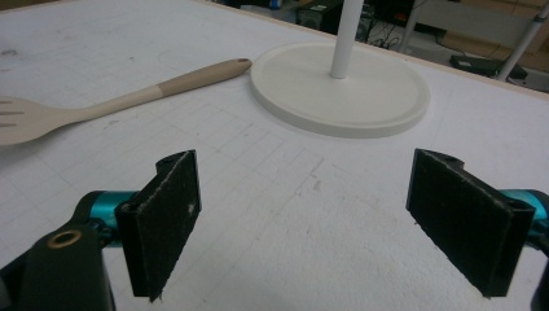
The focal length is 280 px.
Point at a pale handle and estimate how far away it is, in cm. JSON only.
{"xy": [222, 71], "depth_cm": 32.4}
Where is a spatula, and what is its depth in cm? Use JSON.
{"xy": [29, 119], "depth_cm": 23.7}
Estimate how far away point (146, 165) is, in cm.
22.7
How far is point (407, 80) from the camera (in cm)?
33.1
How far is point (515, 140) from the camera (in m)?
0.275
